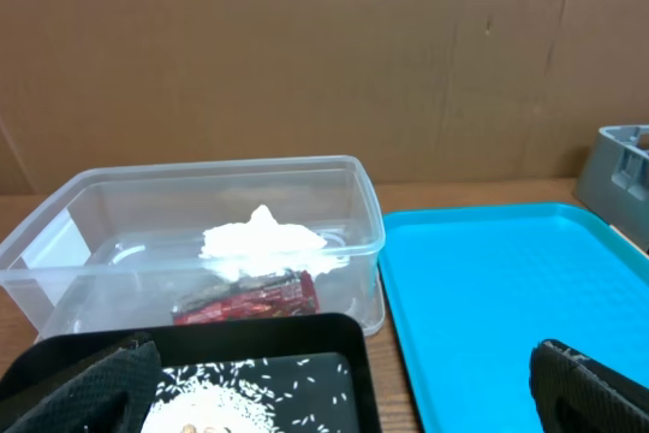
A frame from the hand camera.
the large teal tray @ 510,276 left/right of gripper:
Right.
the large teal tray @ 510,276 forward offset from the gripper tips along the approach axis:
294 millimetres.
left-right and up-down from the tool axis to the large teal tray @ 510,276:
Right: 183 millimetres and down: 179 millimetres.
